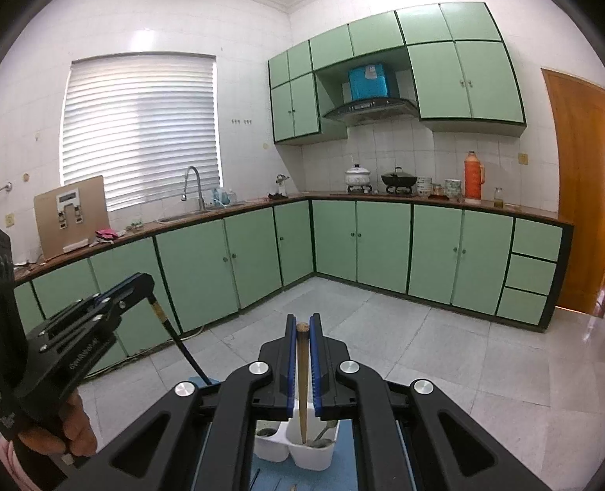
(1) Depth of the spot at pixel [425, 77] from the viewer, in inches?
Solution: 47.8 in
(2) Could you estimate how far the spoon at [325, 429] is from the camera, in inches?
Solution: 10.7 in
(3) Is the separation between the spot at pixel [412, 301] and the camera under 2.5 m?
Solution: yes
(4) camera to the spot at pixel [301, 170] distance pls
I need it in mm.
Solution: 2781 mm
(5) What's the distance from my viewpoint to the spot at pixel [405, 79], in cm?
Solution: 168.1 cm
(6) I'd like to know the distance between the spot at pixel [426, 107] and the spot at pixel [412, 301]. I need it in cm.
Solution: 145.2 cm
